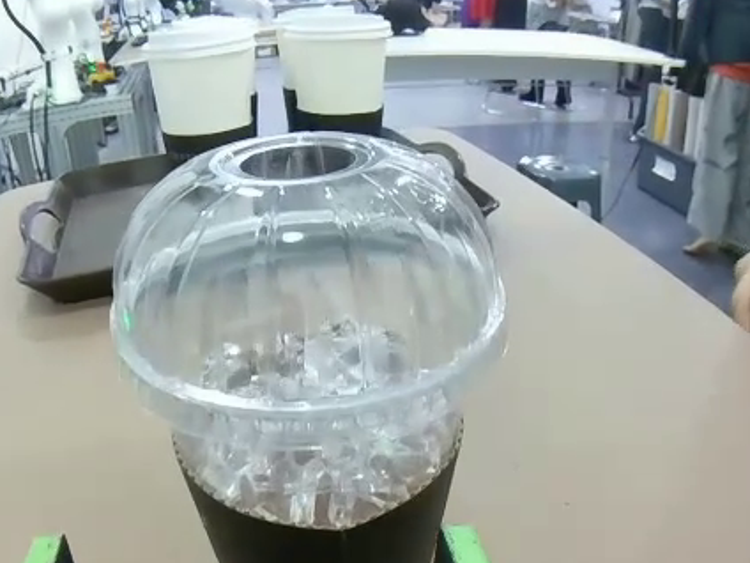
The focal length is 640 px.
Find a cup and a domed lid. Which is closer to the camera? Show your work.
Cup: pixel (335, 48), depth ~ 47.2 cm
Domed lid: pixel (308, 287), depth ~ 11.8 cm
Depths: 11.8 < 47.2
Closer: domed lid
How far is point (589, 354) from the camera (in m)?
0.37
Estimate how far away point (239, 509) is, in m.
0.14
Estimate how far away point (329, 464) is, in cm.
12.7
